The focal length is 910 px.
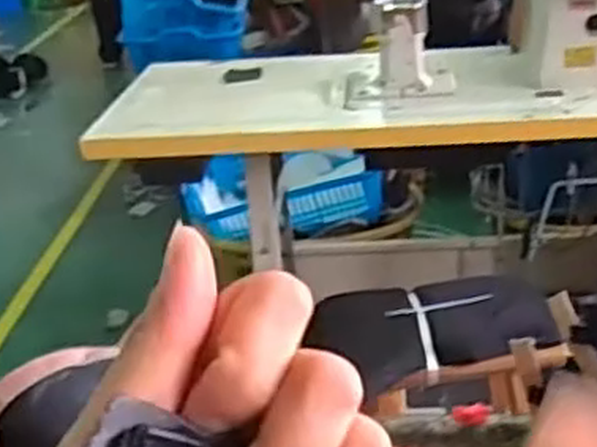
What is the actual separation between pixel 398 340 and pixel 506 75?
582 mm

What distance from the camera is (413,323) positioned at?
1.430m

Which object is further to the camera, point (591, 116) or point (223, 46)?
point (223, 46)

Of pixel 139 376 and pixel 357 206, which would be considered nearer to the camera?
pixel 139 376

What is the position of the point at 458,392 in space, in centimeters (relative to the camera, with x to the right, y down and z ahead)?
(33.7, 35.6, 189.2)

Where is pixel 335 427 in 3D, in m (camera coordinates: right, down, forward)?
(0.009, 0.048, 0.216)

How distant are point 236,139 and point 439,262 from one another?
65.6 centimetres

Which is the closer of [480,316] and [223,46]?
[480,316]

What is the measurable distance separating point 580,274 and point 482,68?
469 mm

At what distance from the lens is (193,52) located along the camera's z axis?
267.9 centimetres

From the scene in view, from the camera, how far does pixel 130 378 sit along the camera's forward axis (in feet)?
0.723

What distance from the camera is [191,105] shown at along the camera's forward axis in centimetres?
174.3

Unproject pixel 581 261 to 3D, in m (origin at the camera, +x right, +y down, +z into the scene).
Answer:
(0.574, 0.077, 1.795)

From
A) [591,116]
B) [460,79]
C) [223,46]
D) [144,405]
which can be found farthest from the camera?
[223,46]

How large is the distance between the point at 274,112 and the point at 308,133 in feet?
0.255

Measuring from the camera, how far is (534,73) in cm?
163.0

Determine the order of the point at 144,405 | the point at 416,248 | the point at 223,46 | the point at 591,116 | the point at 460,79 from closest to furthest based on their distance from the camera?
the point at 144,405
the point at 591,116
the point at 460,79
the point at 416,248
the point at 223,46

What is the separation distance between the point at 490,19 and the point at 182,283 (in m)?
2.583

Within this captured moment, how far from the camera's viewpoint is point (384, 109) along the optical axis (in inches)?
65.43

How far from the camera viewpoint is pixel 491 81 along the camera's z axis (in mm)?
1662

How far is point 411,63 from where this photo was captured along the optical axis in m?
1.620

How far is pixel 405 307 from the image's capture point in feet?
4.825

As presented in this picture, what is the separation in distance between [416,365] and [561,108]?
1.710ft
